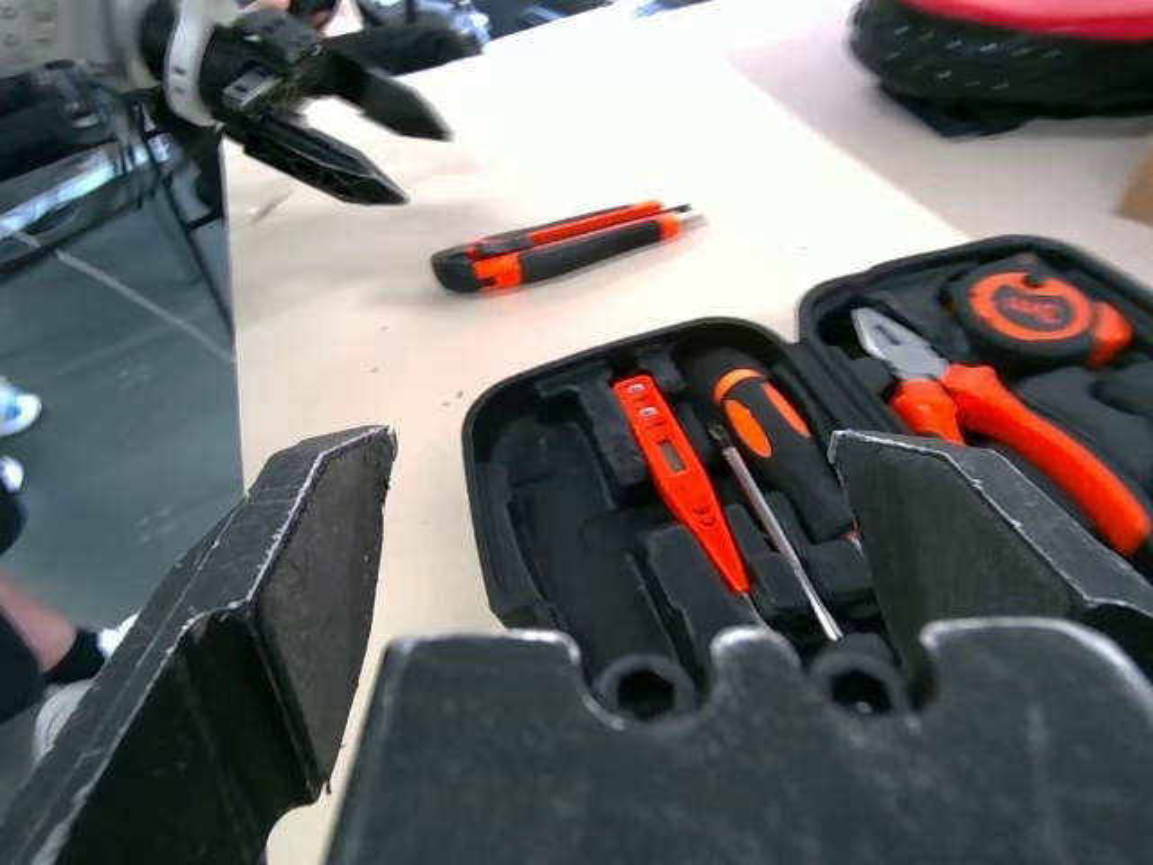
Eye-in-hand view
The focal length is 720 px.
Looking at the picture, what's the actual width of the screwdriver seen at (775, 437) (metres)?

0.026 metres.

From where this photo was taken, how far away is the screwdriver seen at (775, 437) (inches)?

10.3 inches.

